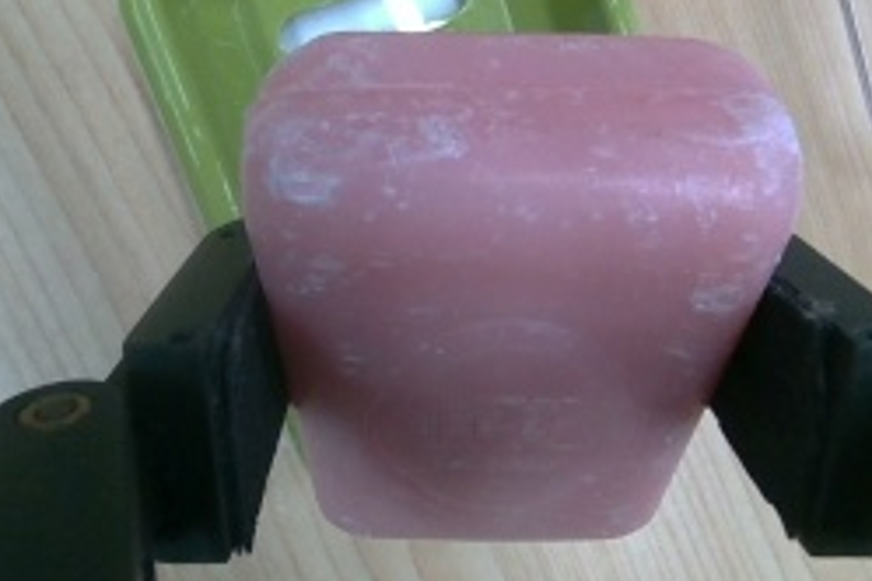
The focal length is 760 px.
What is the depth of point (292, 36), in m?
0.165
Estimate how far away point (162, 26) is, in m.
0.136
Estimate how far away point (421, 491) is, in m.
0.094
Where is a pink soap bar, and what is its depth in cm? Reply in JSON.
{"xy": [520, 190], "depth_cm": 6.5}
